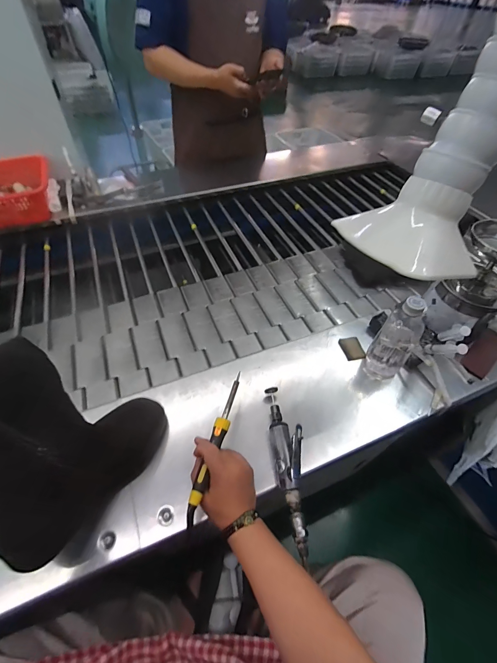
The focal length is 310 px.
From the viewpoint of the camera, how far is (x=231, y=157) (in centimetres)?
129.9

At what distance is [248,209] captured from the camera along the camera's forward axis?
119.4 centimetres

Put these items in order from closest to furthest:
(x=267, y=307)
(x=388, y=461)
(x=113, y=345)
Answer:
(x=113, y=345) → (x=267, y=307) → (x=388, y=461)

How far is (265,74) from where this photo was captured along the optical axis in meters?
0.982

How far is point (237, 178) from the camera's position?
1386mm

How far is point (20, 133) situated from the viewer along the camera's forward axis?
1.292m

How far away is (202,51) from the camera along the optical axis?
1.046 m

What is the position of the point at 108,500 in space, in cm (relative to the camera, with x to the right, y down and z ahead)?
(-21.3, 25.7, 46.8)

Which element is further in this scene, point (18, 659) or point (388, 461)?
point (388, 461)

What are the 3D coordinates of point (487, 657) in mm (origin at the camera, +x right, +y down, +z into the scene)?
(836, 1139, 1074)

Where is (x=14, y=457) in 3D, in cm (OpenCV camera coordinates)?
(-29.4, 15.8, 38.7)

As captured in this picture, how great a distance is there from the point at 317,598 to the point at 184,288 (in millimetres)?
698

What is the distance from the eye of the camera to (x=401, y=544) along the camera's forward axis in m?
1.136

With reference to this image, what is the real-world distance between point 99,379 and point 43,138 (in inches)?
51.74

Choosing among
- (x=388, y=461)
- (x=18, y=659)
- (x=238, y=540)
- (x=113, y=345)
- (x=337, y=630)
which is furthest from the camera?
(x=388, y=461)

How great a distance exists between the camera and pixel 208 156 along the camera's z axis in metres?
1.248

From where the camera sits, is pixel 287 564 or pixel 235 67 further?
pixel 235 67

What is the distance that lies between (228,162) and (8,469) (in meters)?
1.305

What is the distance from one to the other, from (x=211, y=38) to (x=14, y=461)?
4.337 ft

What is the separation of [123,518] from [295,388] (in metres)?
0.354

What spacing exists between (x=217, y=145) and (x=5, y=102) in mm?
851

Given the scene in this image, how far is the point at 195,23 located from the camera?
0.990 meters

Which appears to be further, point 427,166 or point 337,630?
point 427,166
